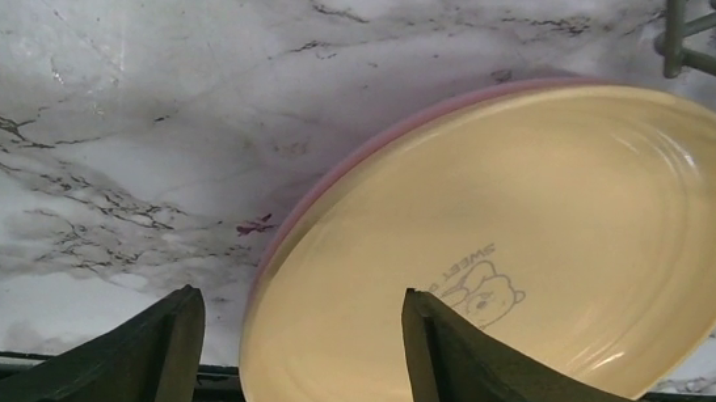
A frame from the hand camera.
Must the jaws be moved left so they line up with the plate seen at <571, 216>? (yes/no)

no

depth of the plate seen at <571, 216>

approx. 19.6 centimeters

